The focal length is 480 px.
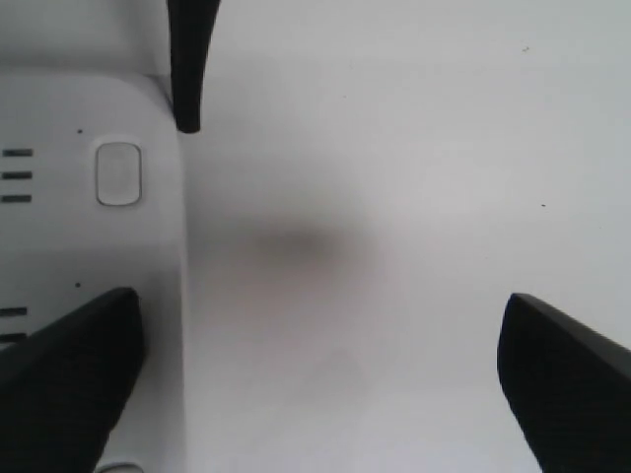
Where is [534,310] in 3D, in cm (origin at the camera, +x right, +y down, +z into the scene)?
(4.8, 2.0, 10.6)

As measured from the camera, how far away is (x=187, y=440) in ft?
0.493

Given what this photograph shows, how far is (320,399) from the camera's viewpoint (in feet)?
0.529

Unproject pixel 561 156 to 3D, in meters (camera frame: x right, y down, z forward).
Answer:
(0.099, -0.024, 0.196)

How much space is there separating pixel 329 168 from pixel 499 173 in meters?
0.067

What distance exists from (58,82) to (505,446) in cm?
18.4

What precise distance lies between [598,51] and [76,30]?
0.675 ft

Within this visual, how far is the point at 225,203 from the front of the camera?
0.165 meters

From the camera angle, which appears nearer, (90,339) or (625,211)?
(90,339)

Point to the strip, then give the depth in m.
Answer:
(60, 119), 0.132 m

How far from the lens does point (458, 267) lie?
0.179m

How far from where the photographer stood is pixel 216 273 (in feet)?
0.528

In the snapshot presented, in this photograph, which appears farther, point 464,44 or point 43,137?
point 464,44

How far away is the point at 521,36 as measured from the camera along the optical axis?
202 mm

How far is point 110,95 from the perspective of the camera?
0.449ft

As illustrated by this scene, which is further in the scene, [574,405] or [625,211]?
[625,211]

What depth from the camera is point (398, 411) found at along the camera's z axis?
0.544 feet

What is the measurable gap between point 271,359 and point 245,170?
6.4 centimetres
